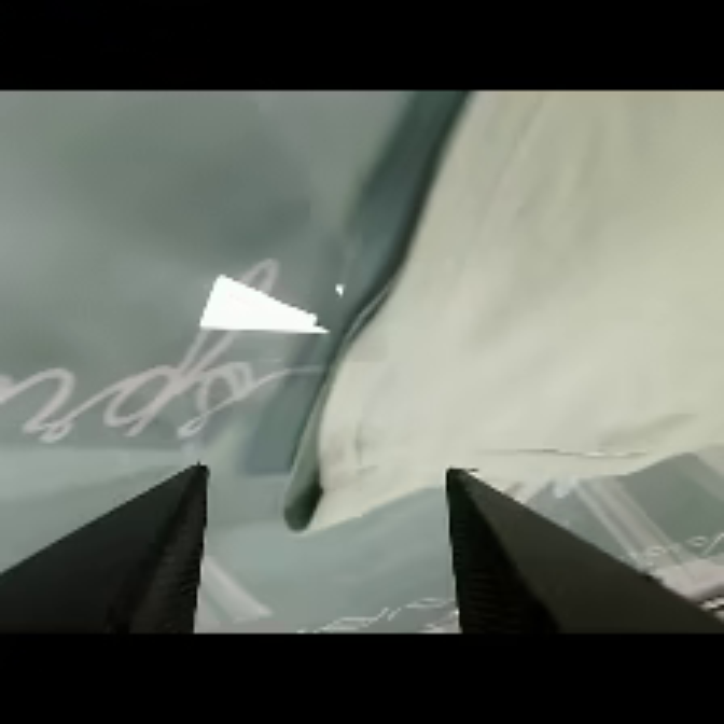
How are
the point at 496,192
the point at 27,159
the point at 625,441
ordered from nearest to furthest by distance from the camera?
the point at 27,159
the point at 496,192
the point at 625,441

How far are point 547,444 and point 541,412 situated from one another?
2.0 cm

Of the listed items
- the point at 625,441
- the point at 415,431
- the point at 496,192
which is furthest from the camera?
the point at 625,441

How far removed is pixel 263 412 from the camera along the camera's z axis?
0.625ft

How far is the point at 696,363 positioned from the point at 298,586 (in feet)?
0.511

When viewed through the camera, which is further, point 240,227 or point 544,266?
point 544,266

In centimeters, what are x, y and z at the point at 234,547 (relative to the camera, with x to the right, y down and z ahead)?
(-3.0, 5.0, 22.4)

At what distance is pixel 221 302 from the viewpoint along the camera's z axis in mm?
163

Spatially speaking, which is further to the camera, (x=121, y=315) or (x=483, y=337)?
(x=483, y=337)

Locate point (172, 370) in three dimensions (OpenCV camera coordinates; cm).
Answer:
(-3.6, -0.1, 16.9)

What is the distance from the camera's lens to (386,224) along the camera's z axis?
0.551 ft

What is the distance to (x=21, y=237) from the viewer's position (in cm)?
13.6

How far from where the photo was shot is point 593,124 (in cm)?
17.5

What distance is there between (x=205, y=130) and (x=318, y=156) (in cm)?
2.3

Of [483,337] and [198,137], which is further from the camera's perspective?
[483,337]

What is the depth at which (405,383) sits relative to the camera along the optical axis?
8.12 inches

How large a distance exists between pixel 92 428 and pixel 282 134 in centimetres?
7.6

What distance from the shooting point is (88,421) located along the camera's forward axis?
0.555 ft

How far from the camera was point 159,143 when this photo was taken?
13.5 cm

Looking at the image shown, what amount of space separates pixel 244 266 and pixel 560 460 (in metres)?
0.157

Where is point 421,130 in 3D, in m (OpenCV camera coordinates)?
(0.017, -0.049, 0.156)

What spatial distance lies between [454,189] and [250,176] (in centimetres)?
4.8

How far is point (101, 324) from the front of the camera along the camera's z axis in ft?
0.506
